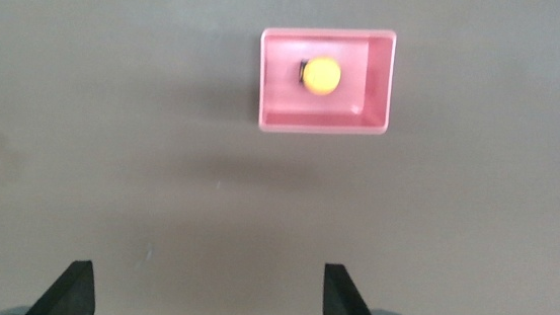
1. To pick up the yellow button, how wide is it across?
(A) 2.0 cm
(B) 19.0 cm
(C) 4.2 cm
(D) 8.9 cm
C
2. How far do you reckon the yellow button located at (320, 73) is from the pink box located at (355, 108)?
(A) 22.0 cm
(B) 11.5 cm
B
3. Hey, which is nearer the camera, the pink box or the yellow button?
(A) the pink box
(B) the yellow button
B
